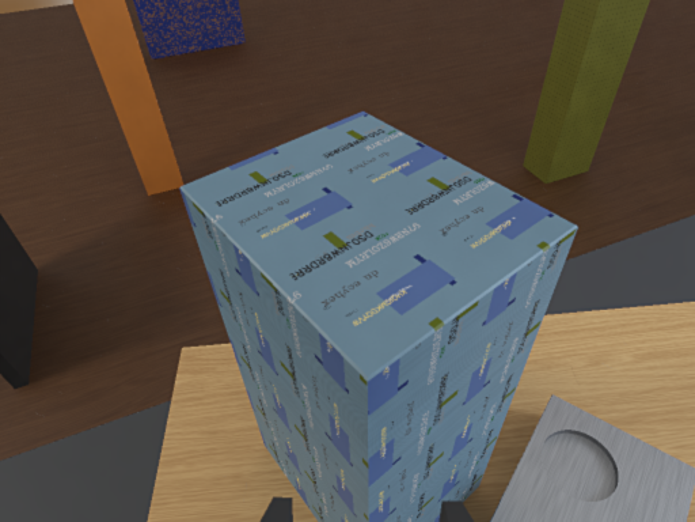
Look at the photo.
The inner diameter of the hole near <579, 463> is 4.8 centimetres.
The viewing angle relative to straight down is 46°.
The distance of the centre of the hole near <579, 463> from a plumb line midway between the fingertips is 17.4 centimetres.
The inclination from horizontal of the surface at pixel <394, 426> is 90°.
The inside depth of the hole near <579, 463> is 0.5 centimetres.
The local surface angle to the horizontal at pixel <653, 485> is 0°.
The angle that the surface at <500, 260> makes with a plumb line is 90°.
